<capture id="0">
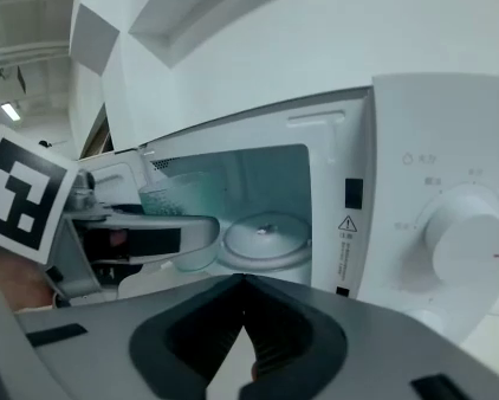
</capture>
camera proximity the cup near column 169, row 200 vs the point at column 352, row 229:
the point at column 352, row 229
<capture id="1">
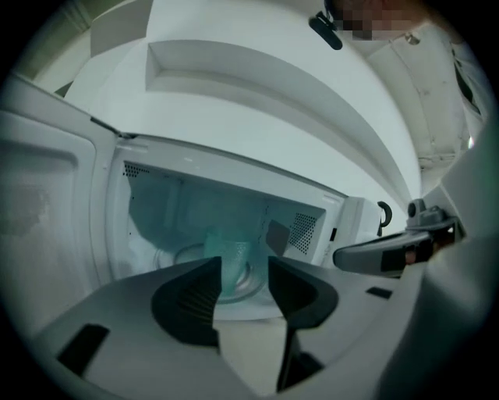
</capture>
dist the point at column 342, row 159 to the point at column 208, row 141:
65 cm
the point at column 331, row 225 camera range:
16 cm
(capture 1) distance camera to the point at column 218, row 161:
12 cm
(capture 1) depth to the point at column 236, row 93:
37 cm
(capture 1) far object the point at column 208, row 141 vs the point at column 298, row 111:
the point at column 298, row 111
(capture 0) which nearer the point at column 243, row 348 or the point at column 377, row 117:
the point at column 377, row 117
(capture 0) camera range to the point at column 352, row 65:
26 cm
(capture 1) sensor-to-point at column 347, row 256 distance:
9 cm
